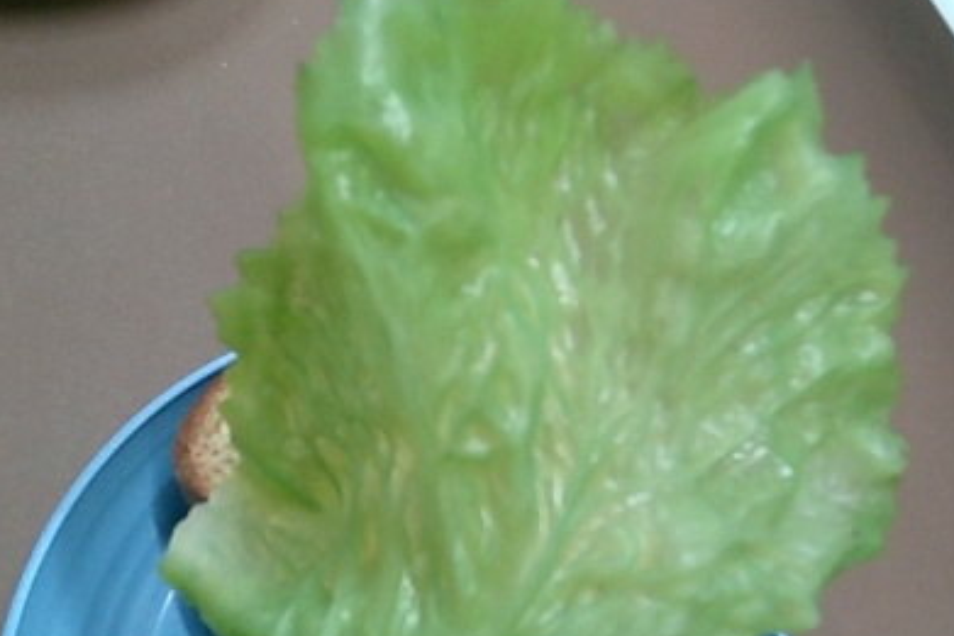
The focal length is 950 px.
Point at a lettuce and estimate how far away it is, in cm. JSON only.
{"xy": [550, 405], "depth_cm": 12.3}
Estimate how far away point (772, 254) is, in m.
0.123
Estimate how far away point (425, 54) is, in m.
0.121
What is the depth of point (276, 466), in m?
0.137
